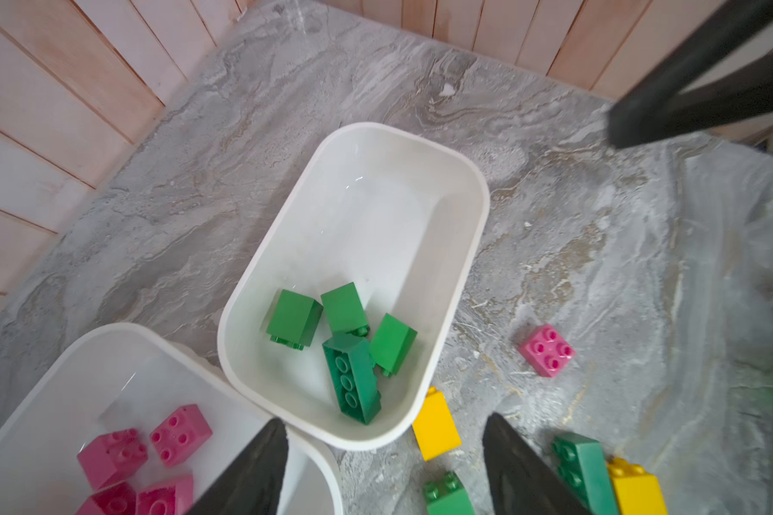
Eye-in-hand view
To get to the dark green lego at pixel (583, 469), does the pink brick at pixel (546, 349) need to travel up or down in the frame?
down

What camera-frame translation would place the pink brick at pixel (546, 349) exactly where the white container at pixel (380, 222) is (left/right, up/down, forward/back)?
5.8 inches left, 4.4 inches up, 2.3 inches forward

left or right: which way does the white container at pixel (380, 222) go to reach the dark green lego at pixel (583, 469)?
right

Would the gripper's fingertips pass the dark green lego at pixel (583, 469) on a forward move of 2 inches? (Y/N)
N

